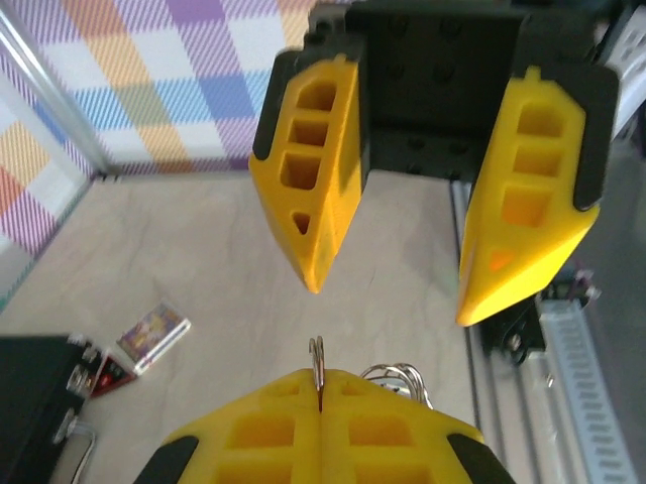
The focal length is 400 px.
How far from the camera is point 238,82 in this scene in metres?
0.71

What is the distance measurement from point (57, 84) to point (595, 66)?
887mm

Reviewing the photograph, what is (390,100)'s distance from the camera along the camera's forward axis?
5.67 inches

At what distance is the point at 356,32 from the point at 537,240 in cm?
8.4

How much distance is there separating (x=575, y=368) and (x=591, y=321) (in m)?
0.07

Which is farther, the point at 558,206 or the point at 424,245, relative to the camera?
the point at 424,245

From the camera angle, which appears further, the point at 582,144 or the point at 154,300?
the point at 154,300

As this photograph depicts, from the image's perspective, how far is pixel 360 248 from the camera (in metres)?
0.60

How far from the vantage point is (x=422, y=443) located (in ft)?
0.20

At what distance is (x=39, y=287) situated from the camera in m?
0.66

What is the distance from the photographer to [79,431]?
47.2cm

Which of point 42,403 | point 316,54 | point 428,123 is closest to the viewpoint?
point 316,54

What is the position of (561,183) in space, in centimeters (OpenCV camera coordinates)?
(5.9, -1.4, 9.4)

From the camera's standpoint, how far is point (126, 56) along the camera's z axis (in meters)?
0.70

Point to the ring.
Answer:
(318,357)

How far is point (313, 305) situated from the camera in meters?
0.55

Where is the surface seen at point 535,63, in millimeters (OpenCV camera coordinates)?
(58, -48, 104)

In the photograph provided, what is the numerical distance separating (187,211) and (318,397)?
2.286 feet
